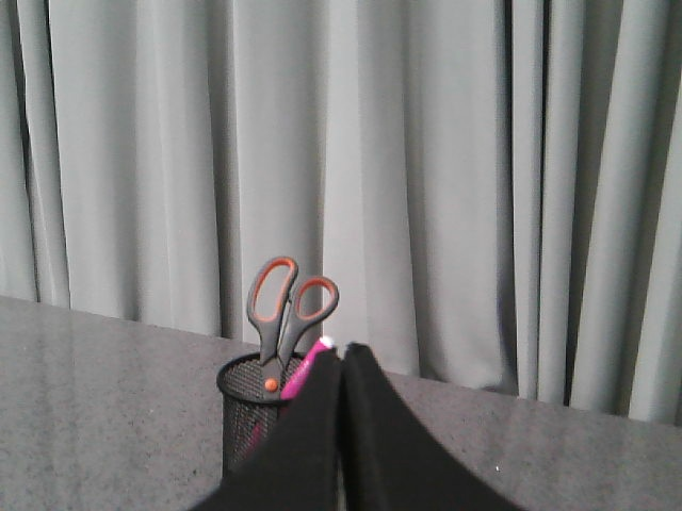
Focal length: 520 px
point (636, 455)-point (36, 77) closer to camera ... point (636, 455)
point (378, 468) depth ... 3 inches
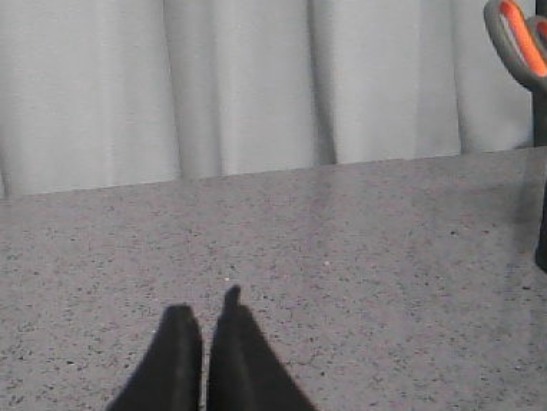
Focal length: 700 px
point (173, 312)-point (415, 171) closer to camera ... point (173, 312)
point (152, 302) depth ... 17 inches
